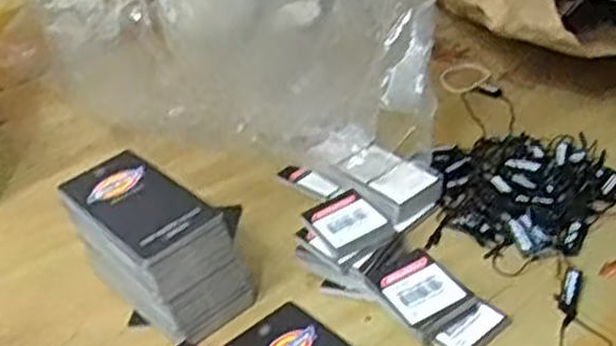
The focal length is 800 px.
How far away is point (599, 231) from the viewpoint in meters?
0.452

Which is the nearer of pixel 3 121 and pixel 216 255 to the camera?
pixel 216 255

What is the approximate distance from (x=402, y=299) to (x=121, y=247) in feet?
0.501

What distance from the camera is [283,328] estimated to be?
447mm

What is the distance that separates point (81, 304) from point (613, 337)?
1.028 feet

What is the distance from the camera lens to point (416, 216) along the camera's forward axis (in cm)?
50.0

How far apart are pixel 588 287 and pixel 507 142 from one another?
135 mm

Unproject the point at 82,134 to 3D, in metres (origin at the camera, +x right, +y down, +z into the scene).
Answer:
(-0.174, -0.028, 0.673)

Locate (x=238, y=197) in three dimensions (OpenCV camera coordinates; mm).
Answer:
(-46, 18, 567)

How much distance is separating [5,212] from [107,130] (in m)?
0.098

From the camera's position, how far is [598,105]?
56.4 centimetres

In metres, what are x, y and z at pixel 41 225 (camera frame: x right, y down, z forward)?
(-0.182, 0.038, 0.593)

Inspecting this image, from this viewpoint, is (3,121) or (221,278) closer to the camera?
(221,278)

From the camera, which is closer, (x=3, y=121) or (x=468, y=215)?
(x=468, y=215)

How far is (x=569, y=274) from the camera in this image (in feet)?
1.394

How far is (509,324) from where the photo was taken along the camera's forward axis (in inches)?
16.14

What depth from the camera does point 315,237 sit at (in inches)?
18.63

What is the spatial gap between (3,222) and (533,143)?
375 mm

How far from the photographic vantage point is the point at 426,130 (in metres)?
0.487

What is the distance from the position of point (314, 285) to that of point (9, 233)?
24.1 centimetres

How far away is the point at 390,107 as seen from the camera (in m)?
0.479
